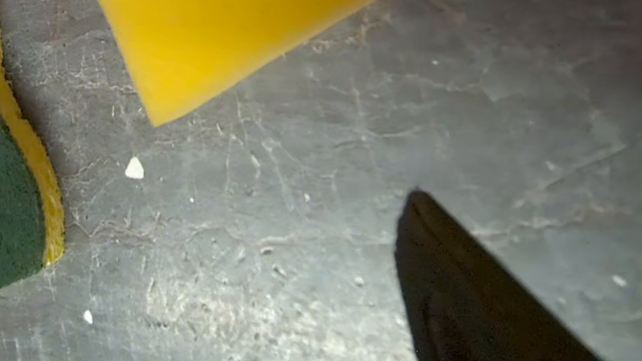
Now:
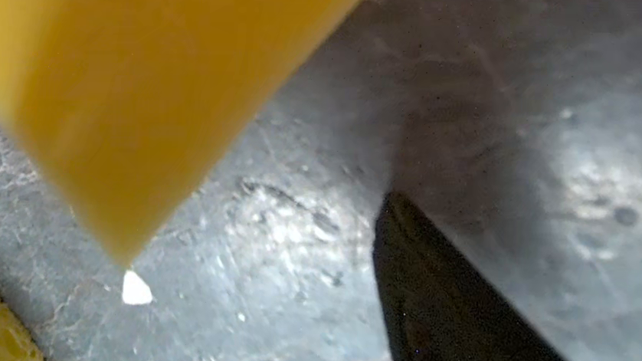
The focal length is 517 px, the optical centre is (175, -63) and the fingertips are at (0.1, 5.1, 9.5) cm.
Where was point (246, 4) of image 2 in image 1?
[257, 21]
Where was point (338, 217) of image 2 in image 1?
[262, 156]
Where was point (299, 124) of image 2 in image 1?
[258, 101]
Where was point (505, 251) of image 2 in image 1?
[340, 197]
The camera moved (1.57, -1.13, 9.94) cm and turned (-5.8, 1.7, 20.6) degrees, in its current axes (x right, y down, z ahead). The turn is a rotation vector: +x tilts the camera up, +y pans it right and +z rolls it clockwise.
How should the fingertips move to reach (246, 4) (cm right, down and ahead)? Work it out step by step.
In image 1: (257, 21)
Lens distortion: small, but non-square pixels can throw off triangulation
Depth ≈ 7.9 cm
Right of the camera = (x - centre x) * depth / focal length = (246 - 175) * 7.9 / 517 = 1.1 cm
Down from the camera = (y - centre y) * depth / focal length = (4 - (-63)) * 7.9 / 517 = 1.0 cm
Offset = (right, down, depth) - fingertips = (1.1, 1.0, 7.9) - (0.1, 5.1, 9.5) = (1.0, -4.1, -1.6) cm
Would closing now pinch that exact spot? no
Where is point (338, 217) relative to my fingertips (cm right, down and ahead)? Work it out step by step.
In image 1: (262, 156)
Lens distortion: small
Corrected for the turn = (262, 156) rotated by (5.8, -1.7, -20.6) degrees = (304, 57)
Shift in y = 57 - 217 = -160 px
Pixels from centre = 57 - (-63) = 120 px
Depth = (focal length * move down - pixels from centre * move ahead) / shift = (517 * (-1.13) - 120 * 9.94) / (-160) = (-584.21 - 1192.8) / (-160) = -1777.01 / (-160) = 11.1 cm
Right of the camera ≈ 3.5 cm
Down from the camera ≈ 5.6 cm
Offset = (right, down, depth) - fingertips = (3.5, 5.6, 11.1) - (0.1, 5.1, 9.5) = (3.4, 0.5, 1.6) cm
Would closing now pinch that exact spot? maybe
